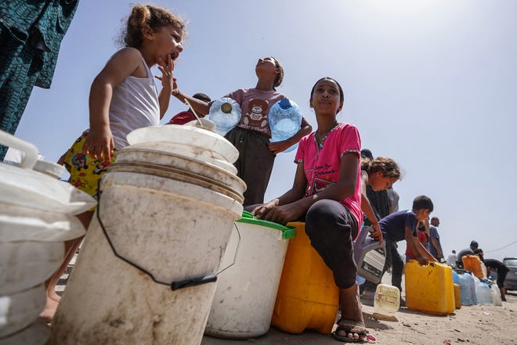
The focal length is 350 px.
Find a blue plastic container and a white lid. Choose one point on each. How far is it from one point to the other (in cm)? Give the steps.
Blue plastic container: at (284, 121), depth ≈ 200.4 cm
White lid: at (186, 139), depth ≈ 74.5 cm
Offset across the image ≈ 37.1 cm
Depth offset = 200.4 − 74.5 = 125.9 cm
Total distance = √(offset across the image² + depth offset²) = √(37.1² + 125.9²) = 131.3 cm
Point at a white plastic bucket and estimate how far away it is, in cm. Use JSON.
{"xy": [248, 279], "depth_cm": 105.1}
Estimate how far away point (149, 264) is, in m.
0.652
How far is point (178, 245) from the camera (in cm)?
67.2
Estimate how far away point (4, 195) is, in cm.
53.2
